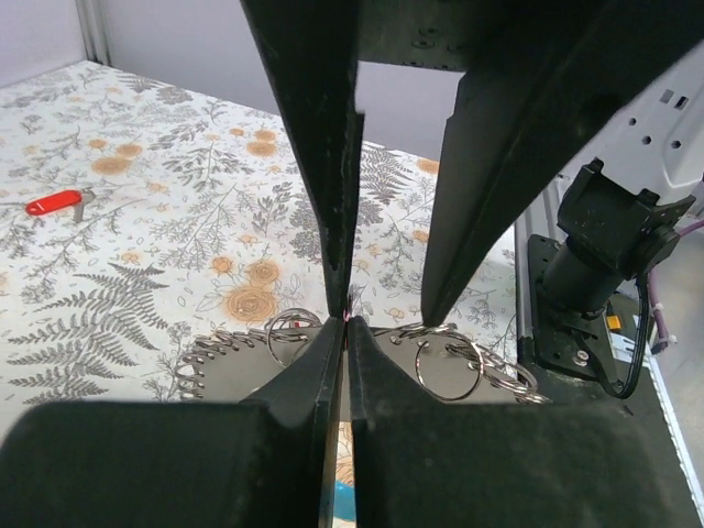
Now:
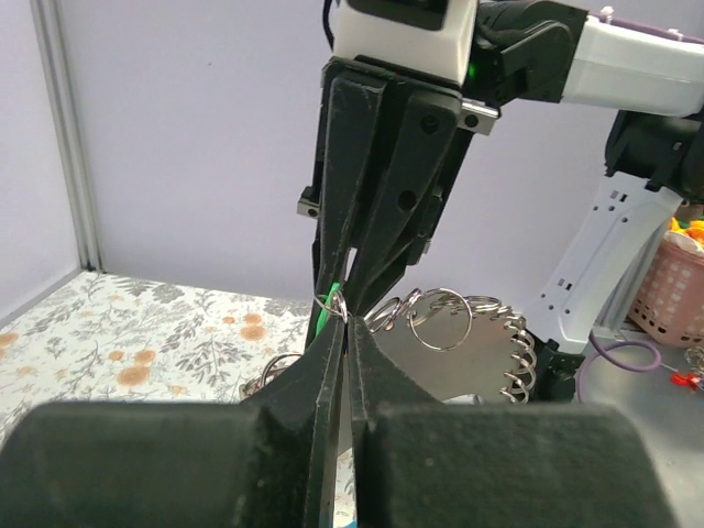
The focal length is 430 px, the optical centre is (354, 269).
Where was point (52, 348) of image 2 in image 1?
[28, 124]
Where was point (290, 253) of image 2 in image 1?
hidden
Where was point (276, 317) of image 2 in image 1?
hidden
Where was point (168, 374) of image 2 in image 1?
[151, 171]
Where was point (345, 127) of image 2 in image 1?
moved
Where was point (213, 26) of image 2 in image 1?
out of view
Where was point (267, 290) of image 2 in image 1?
hidden
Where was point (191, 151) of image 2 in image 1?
out of view
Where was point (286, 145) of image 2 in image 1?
out of view
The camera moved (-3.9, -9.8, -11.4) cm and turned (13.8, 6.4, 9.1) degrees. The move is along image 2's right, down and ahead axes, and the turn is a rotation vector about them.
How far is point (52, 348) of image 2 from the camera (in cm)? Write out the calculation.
Match in image 1: (28, 124)
Lens distortion: small
Corrected for the turn = (28, 124) rotated by (-13.8, -6.4, -9.1) degrees = (-52, 283)
Disparity in x = -52 - 52 = -104 px
Pixels from centre = -52 - 354 = -406 px
Depth = (focal length · move right - pixels from centre · move ahead) / disparity = (430 · (-3.9) - (-406) · (-11.4)) / (-104) = (-1677 - 4628.4) / (-104) = -6305.4 / (-104) = 60.6 cm
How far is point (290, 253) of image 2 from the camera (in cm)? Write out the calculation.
Match in image 1: hidden, so can't triangulate
Depth ≈ 82.6 cm
